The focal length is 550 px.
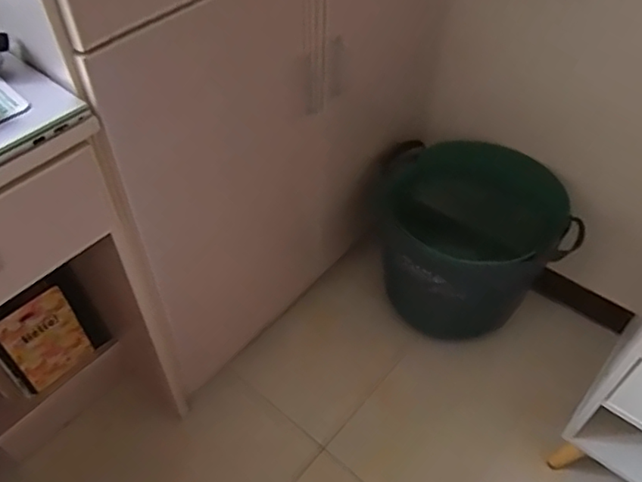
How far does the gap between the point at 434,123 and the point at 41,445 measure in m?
1.02

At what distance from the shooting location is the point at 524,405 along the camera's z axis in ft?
3.69

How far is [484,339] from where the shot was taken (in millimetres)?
1213

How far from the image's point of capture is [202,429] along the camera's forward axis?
1092mm

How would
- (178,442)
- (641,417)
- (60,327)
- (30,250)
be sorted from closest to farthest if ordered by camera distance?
(30,250), (641,417), (60,327), (178,442)

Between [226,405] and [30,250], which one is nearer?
[30,250]

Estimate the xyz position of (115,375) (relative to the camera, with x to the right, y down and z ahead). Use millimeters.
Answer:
(-411, 269, 1086)

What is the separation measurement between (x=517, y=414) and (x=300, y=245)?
542 mm

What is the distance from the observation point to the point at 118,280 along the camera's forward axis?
3.338 ft

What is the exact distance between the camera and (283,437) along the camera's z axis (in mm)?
1091

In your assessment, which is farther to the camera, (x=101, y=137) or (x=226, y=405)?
(x=226, y=405)

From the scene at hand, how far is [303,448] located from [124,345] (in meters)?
0.41

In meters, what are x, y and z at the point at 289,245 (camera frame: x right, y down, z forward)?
(-0.059, 0.009, 1.037)

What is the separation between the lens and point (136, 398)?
1097mm

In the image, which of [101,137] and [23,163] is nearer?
[23,163]

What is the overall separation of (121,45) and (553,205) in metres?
0.80

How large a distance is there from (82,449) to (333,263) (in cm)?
64.6

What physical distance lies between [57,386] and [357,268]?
26.01 inches

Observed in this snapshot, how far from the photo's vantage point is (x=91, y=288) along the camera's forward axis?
0.99 meters

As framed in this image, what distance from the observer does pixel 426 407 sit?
1.16m

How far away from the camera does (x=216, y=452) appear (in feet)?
3.55

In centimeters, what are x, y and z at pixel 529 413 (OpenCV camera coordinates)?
(40.7, 33.8, 111.3)

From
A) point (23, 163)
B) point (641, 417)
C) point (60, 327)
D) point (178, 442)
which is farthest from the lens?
point (178, 442)
